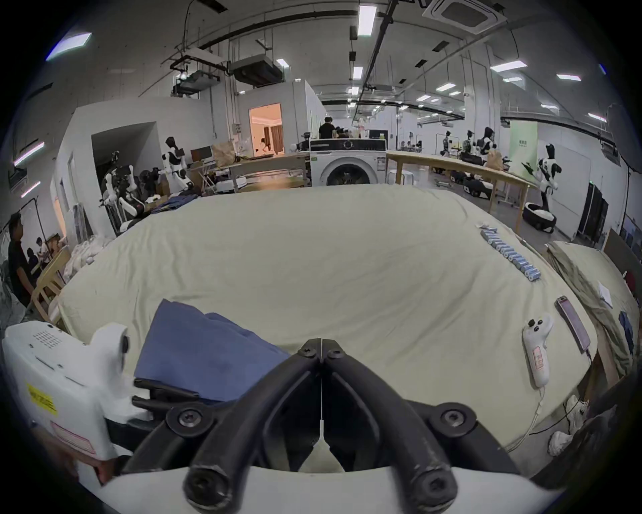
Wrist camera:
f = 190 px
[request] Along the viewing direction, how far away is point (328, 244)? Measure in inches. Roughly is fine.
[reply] 18 in
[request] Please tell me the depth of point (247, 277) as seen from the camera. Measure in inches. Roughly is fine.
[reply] 14 in
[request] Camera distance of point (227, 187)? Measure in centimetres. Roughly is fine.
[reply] 346 cm
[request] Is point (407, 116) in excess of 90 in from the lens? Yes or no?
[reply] yes
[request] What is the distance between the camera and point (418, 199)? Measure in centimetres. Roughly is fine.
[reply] 75 cm
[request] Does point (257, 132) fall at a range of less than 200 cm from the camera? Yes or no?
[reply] no
